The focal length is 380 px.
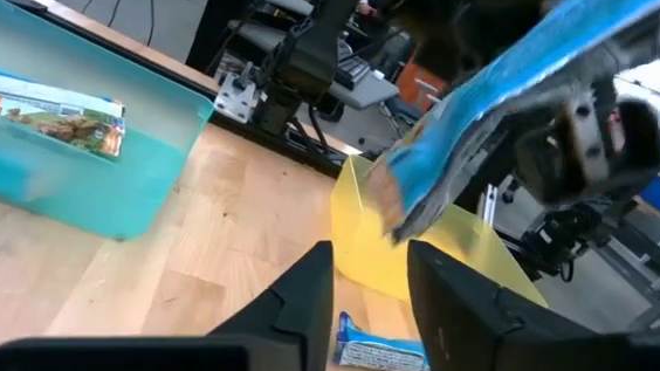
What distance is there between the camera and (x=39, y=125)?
0.316 meters

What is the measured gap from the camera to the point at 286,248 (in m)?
0.382

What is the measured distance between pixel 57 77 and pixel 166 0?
9.769 feet

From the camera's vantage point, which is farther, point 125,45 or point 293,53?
point 125,45

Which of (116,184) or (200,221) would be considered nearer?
(116,184)

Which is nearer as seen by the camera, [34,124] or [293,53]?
[34,124]

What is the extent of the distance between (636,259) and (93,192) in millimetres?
4123

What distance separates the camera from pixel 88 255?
0.261 metres

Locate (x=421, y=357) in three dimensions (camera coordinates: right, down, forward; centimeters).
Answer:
(7.7, 14.4, 31.4)

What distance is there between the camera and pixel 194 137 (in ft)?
1.314

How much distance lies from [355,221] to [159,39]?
2.653m

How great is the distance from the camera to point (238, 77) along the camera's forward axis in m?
0.644

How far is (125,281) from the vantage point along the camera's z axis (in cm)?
26.0

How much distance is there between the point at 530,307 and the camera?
0.066 metres

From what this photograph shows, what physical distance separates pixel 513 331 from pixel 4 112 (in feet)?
1.268

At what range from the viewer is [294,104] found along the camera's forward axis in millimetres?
538

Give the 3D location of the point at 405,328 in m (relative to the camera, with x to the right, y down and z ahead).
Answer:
(0.076, 0.143, 0.377)
